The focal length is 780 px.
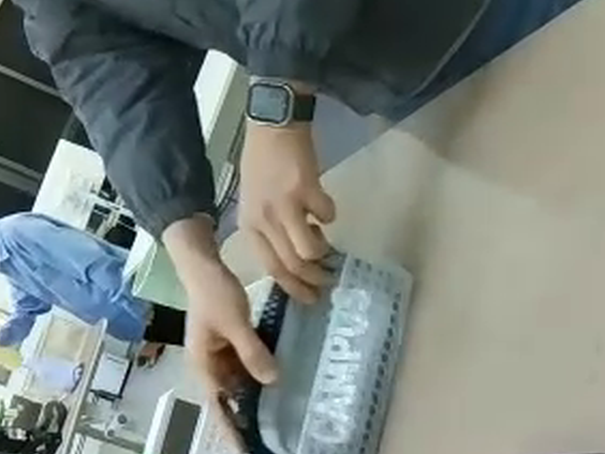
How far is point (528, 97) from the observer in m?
0.632

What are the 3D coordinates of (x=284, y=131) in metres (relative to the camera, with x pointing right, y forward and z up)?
(-0.015, 0.605, 0.075)

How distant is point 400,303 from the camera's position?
681 millimetres

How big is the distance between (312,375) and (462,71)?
0.360 m

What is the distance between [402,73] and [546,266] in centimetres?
34.2

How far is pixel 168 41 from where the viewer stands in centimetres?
84.6

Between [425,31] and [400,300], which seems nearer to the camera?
[400,300]

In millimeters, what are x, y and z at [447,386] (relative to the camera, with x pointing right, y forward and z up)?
(110, 576, -122)

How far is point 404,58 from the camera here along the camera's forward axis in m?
0.781

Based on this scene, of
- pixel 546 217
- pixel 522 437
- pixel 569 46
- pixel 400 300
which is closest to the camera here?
pixel 522 437

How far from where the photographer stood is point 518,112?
2.101 feet

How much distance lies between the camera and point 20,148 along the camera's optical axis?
18.342ft

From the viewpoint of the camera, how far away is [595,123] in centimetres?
53.1

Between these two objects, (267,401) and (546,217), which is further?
(267,401)

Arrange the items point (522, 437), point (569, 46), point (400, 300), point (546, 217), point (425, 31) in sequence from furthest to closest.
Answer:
1. point (425, 31)
2. point (400, 300)
3. point (569, 46)
4. point (546, 217)
5. point (522, 437)

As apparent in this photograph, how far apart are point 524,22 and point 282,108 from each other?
30.1cm

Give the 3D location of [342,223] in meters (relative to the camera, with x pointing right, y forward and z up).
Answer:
(0.046, 0.907, 0.004)

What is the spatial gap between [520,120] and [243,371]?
1.038 ft

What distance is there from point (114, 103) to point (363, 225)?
0.299 m

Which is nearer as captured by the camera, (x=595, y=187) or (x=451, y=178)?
(x=595, y=187)

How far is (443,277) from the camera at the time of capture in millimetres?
648

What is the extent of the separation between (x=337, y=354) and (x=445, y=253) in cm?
12.7

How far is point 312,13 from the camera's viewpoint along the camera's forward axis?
0.569 meters
